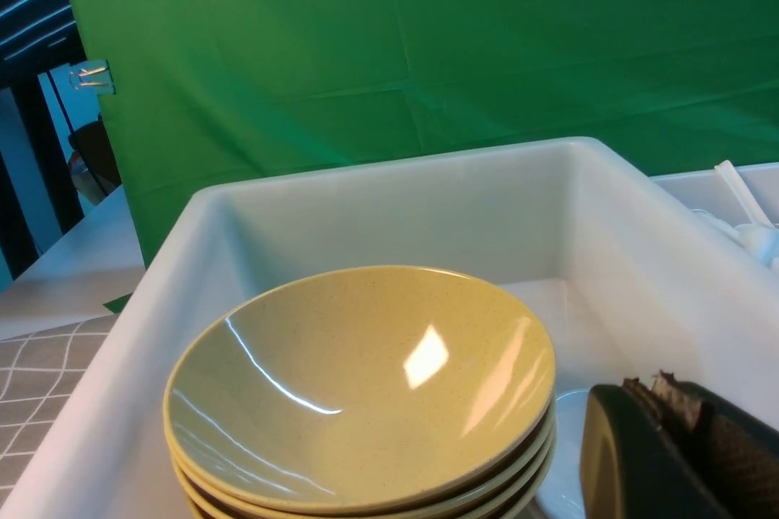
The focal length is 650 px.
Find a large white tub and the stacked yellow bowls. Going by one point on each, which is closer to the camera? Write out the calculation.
Large white tub: pixel (392, 181), depth ≈ 63.9 cm
Stacked yellow bowls: pixel (363, 383), depth ≈ 42.2 cm
Depths: 42.2 < 63.9
Closer: stacked yellow bowls
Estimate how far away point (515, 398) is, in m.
0.348
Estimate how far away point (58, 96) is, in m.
0.891
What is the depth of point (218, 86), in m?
0.650
